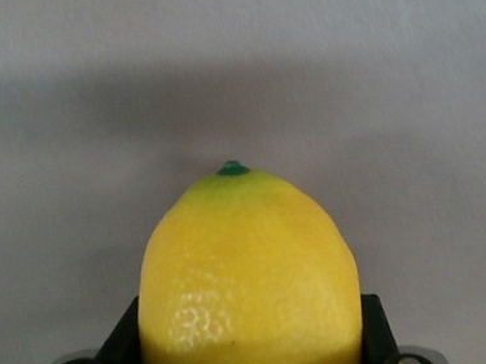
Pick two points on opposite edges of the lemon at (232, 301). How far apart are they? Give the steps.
Physical size ≈ 5.5 cm
Endpoints: (139, 301), (359, 301)
Size in the image = 359 − 139 = 220 px
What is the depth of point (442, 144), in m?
0.185
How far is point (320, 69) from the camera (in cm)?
18.1
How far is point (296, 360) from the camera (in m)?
0.110
